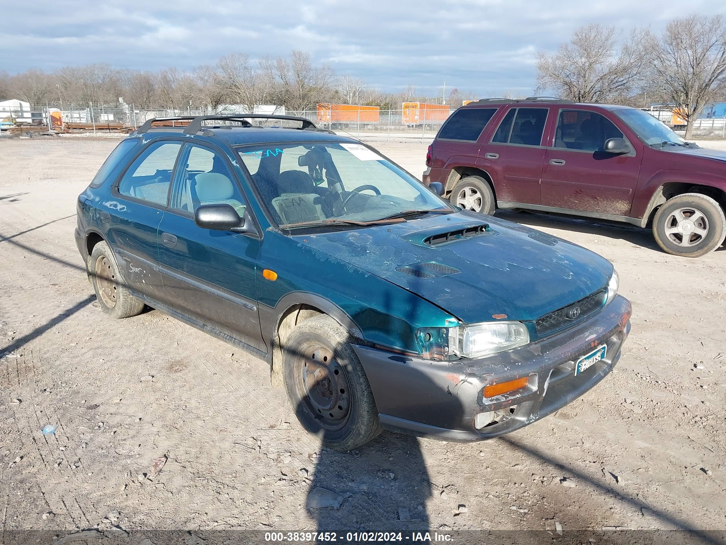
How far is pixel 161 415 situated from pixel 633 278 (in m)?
5.19

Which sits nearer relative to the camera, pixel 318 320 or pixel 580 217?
pixel 318 320

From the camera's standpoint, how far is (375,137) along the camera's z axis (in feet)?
124

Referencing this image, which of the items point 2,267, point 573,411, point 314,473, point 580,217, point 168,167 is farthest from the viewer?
point 580,217

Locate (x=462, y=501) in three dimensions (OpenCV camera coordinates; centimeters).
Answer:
(50, 114, 277)

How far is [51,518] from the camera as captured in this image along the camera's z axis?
8.69ft

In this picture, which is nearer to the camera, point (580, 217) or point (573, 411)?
point (573, 411)

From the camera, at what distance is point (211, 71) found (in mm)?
59344

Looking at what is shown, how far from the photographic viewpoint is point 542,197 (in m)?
8.26

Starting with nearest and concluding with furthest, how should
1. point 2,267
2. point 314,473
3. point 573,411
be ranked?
point 314,473 → point 573,411 → point 2,267

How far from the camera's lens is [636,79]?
4431 cm

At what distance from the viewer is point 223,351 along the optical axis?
14.9 ft

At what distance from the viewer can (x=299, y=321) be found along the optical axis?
11.2 ft

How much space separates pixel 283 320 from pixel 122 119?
157 ft

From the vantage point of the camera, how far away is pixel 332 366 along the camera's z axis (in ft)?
10.1

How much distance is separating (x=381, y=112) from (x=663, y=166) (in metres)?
38.2

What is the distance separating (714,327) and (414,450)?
3.28m

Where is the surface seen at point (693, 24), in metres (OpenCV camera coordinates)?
(24.23, -18.18, 40.75)

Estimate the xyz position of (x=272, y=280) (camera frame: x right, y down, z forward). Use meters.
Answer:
(-0.54, 0.05, 3.33)

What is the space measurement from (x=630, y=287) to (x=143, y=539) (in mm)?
5257

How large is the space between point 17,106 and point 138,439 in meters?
63.0

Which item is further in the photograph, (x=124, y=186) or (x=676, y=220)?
(x=676, y=220)

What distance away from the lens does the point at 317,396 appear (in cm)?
325
